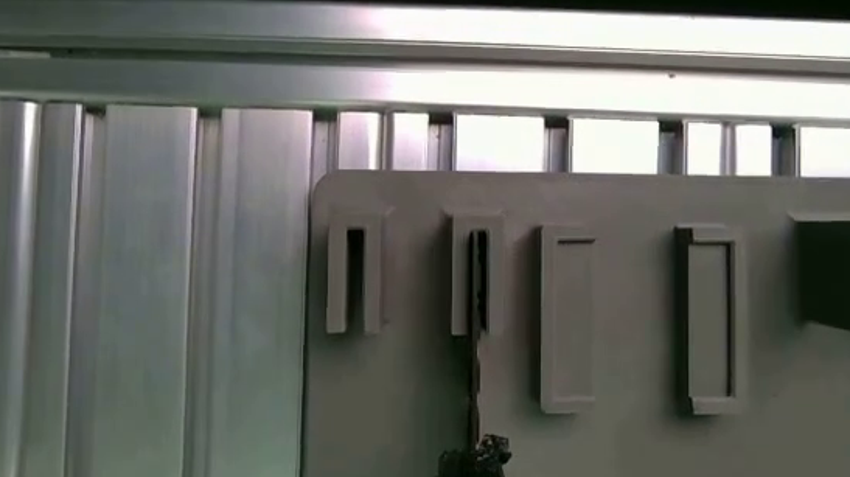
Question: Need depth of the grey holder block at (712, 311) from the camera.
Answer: 193 mm

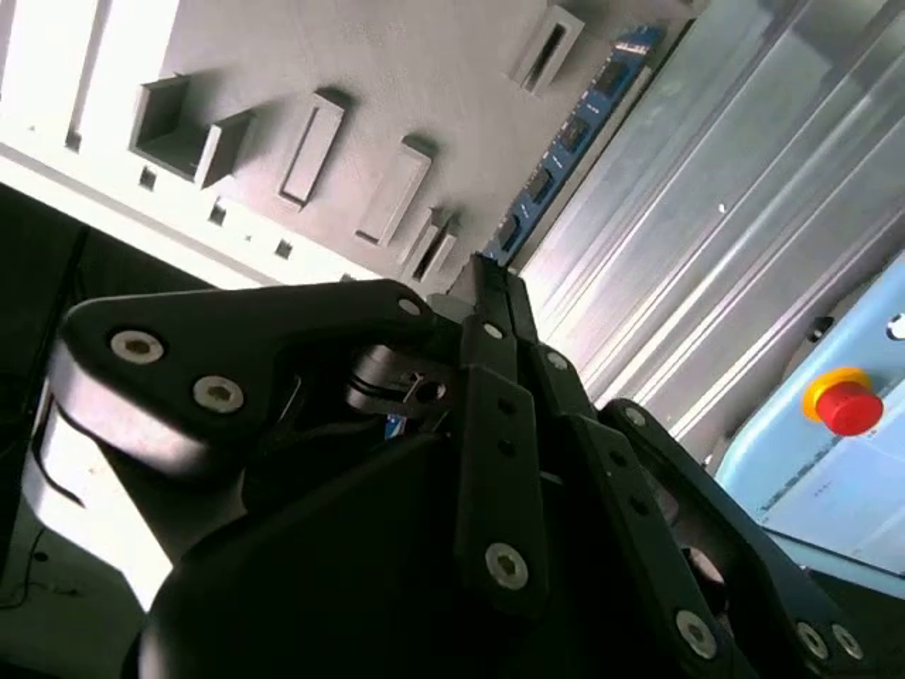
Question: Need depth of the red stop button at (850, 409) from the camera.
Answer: 292 mm

